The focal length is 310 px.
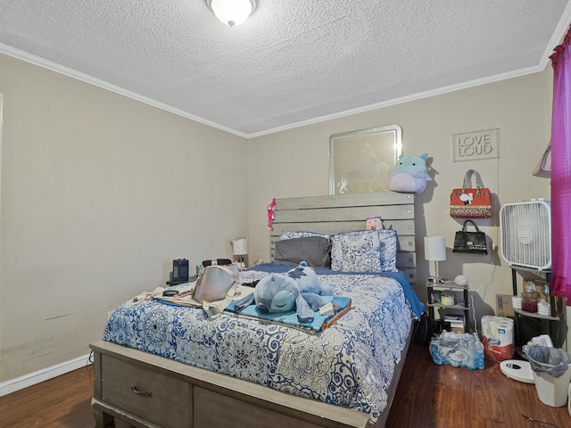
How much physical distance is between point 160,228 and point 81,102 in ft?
4.54

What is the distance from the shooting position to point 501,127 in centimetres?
295

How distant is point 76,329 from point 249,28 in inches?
111

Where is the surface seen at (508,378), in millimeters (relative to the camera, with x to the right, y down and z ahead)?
(1662, 1224, 2281)

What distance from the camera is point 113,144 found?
2988 mm

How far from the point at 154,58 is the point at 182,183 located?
4.74ft

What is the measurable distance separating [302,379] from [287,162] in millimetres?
3267

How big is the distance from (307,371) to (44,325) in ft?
7.73

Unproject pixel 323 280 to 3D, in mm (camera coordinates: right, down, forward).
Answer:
(317, 556, 2568)

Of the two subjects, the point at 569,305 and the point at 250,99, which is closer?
the point at 569,305

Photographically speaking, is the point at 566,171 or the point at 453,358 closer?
the point at 566,171

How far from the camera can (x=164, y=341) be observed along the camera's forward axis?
5.66ft

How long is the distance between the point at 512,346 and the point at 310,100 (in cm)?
299

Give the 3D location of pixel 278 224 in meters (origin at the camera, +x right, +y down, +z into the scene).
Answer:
(-0.09, 0.14, 4.11)

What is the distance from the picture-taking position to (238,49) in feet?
7.88

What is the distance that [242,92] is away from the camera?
3.19 meters

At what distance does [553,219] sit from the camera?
2.20m

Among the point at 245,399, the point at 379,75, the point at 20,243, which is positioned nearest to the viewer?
the point at 245,399

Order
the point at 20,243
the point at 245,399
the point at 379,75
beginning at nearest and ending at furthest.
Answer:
the point at 245,399 < the point at 20,243 < the point at 379,75

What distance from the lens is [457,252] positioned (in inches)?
122

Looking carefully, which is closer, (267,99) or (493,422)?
(493,422)

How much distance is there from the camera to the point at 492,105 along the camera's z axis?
9.82 feet

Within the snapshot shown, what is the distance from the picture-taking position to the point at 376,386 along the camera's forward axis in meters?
1.29
